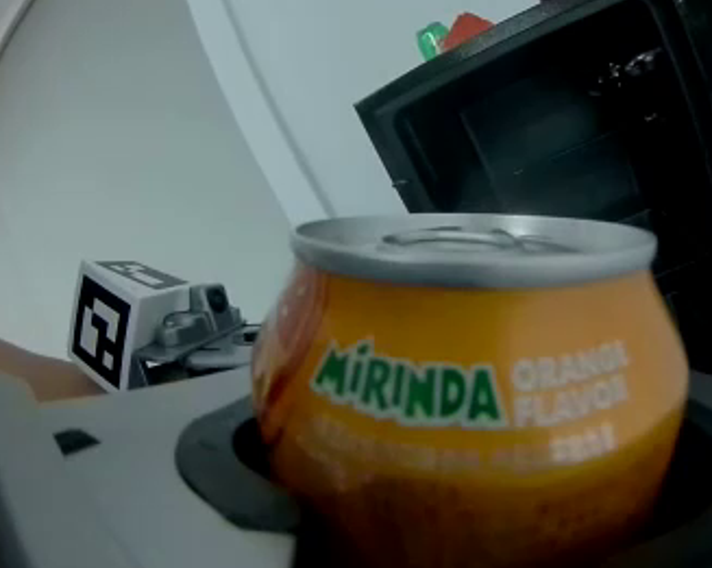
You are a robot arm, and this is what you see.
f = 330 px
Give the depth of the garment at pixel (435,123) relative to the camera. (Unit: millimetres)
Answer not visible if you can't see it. not visible
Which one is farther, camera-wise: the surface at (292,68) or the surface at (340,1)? the surface at (292,68)
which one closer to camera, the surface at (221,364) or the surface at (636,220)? the surface at (221,364)
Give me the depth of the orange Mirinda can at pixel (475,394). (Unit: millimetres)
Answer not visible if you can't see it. 59 mm
